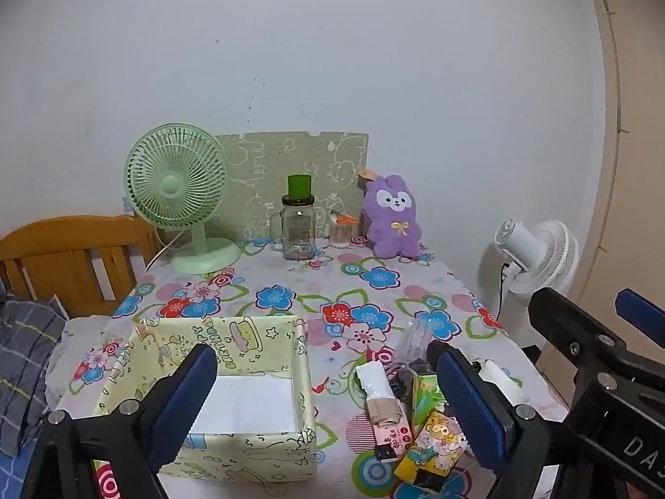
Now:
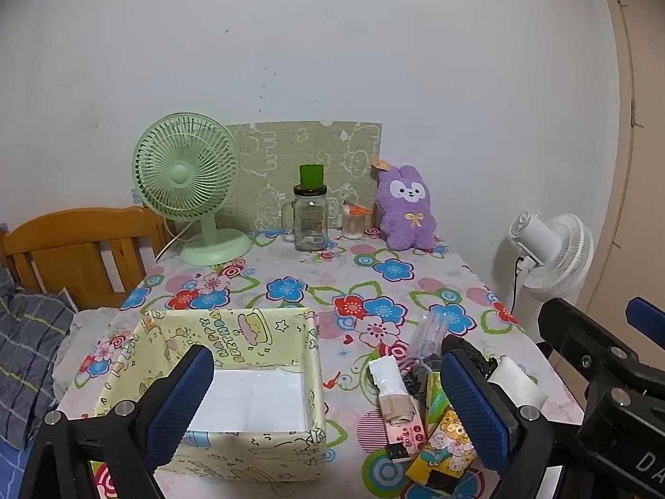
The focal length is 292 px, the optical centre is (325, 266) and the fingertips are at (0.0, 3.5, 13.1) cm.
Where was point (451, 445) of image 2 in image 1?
[437, 445]
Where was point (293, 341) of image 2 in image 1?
[283, 348]
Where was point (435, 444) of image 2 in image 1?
[421, 445]
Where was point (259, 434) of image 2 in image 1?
[253, 435]
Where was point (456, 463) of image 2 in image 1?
[442, 462]
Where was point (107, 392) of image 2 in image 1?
[105, 397]
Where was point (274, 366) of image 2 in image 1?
[264, 372]
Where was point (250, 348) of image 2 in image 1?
[241, 354]
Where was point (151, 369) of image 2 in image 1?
[146, 376]
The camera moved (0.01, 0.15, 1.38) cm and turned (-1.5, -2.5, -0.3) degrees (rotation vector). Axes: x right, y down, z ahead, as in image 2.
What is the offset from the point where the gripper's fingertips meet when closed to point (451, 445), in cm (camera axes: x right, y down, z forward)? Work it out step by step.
Match in image 1: (437, 445)
Lens distortion: too large to triangulate
Depth ≈ 21.1 cm
Right of the camera ≈ 11.5 cm
Down from the camera ≈ 16.3 cm
From the fingertips = (right, down, depth) - fingertips = (11.5, 16.3, 21.1) - (0.0, 3.5, 13.1) = (11.5, 12.8, 8.0) cm
Would the fingertips close on that exact spot? no
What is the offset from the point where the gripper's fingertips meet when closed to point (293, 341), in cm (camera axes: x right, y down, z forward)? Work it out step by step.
Match in image 1: (283, 348)
Lens distortion: small
Without the rotation = (283, 348) rotated by (1.5, 2.5, 0.3) degrees = (296, 339)
Parallax in x = 296 - 293 = 3 px, too small to triangulate
Depth ≈ 31.6 cm
Right of the camera ≈ -3.5 cm
Down from the camera ≈ 8.3 cm
From the fingertips = (right, down, depth) - fingertips = (-3.5, 8.3, 31.6) - (0.0, 3.5, 13.1) = (-3.5, 4.8, 18.5) cm
Would the fingertips close on that exact spot? no
